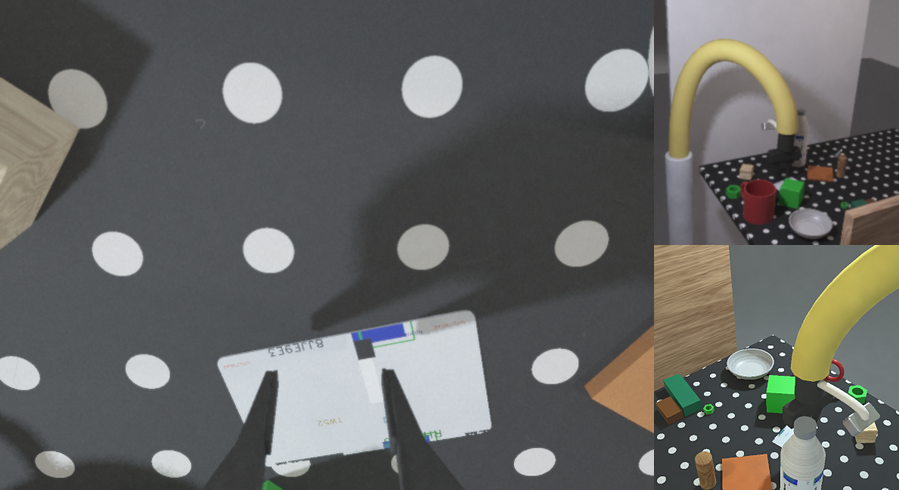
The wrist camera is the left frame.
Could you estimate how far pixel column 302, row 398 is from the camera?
about 17.7 cm
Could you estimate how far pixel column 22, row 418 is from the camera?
about 18.6 cm
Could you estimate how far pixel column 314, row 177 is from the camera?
about 14.0 cm
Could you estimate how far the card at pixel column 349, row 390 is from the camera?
about 17.5 cm
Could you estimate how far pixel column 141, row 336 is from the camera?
about 16.7 cm
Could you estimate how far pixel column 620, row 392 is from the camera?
about 16.5 cm
